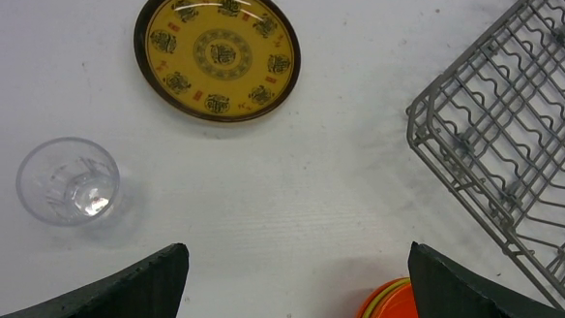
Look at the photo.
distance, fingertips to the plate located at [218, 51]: 28.8 centimetres
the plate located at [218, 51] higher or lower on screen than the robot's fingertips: higher
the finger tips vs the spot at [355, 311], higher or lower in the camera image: higher
